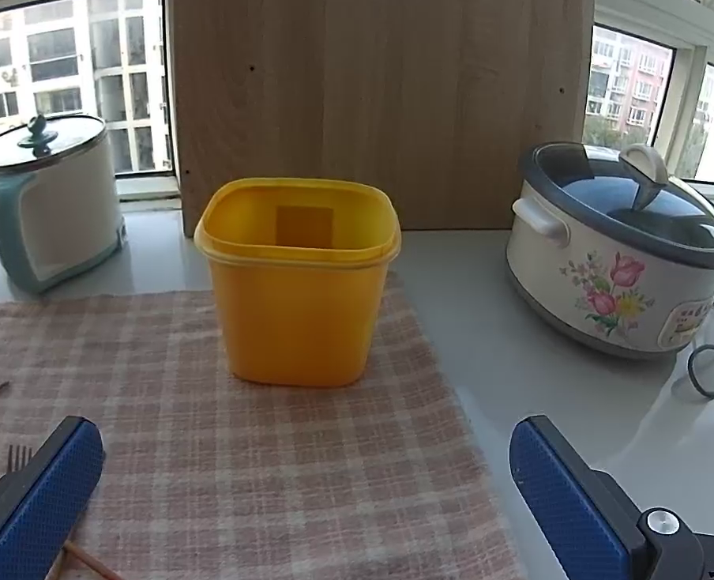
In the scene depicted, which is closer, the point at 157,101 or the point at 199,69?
the point at 199,69

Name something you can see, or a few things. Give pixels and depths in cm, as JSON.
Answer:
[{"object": "empty yellow container", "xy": [297, 283], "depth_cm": 32.7}]

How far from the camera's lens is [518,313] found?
1.714 ft

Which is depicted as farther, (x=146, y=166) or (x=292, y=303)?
(x=146, y=166)

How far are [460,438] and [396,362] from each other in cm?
9.8

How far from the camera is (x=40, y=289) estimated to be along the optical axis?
445 mm

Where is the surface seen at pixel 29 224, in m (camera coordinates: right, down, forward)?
(-0.328, -0.065, 0.406)

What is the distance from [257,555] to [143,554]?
0.253 ft

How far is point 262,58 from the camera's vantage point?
0.50 m

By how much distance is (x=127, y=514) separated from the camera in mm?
286

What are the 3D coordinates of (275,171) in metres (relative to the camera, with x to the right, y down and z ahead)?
(-0.097, -0.143, 0.569)

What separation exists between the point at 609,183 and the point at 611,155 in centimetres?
6.0

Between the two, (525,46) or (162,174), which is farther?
(162,174)

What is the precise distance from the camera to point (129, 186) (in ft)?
2.11

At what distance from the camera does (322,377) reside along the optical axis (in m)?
0.40

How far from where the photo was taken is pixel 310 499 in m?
0.32

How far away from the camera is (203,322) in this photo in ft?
1.50

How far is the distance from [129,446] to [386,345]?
246 mm
